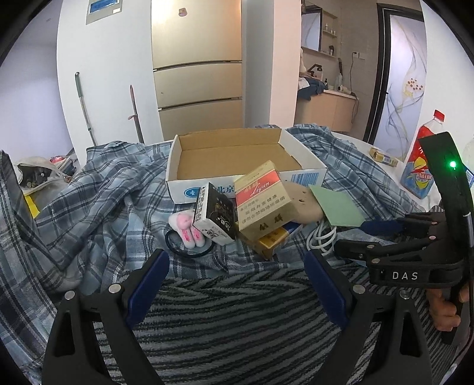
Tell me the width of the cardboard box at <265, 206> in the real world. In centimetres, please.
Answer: 5 centimetres.
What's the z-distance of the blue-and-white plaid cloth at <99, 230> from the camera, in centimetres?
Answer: 19 centimetres.
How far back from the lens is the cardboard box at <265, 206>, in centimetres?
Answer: 17 centimetres.
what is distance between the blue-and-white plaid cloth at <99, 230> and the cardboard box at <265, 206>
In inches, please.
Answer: 8 inches.
